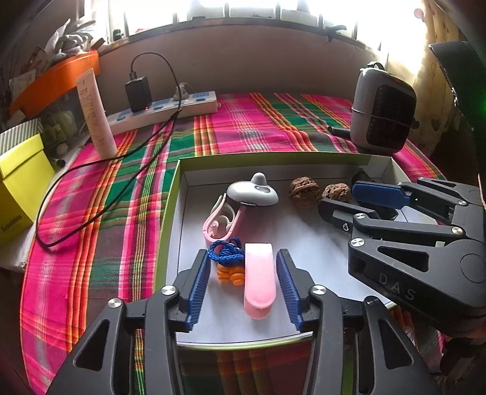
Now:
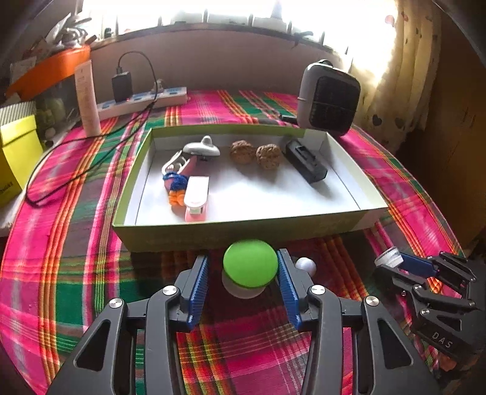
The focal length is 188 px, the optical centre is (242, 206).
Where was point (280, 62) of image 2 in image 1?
[315, 59]
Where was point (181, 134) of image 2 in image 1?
[220, 166]
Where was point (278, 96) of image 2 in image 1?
[317, 99]
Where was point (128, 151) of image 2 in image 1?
[151, 183]
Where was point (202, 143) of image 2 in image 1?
[253, 184]
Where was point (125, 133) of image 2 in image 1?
[146, 155]
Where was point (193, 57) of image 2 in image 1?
[218, 56]
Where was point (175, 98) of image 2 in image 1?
[204, 105]
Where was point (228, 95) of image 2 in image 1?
[264, 100]
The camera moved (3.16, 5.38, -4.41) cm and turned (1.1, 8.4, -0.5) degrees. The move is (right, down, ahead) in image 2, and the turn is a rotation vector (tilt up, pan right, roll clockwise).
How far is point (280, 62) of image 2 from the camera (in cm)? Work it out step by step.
Same point in image 1: (315, 59)
Lens distortion: too large to triangulate
Estimated depth: about 47.4 cm
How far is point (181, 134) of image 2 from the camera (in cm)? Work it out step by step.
Same point in image 1: (220, 166)
Lens distortion: too large to triangulate
Estimated depth: about 20.8 cm
